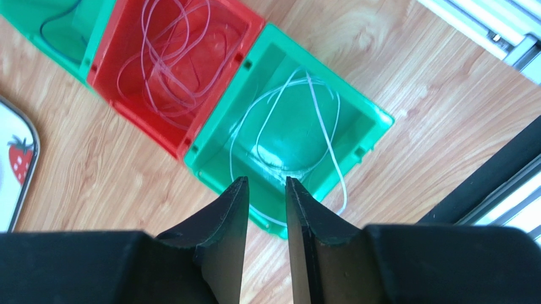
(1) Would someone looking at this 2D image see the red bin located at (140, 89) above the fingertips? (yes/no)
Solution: Yes.
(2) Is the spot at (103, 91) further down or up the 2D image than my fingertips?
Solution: Up.
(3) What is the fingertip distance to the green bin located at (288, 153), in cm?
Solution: 16.1 centimeters.
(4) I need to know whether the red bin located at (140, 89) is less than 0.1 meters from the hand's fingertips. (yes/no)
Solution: No.
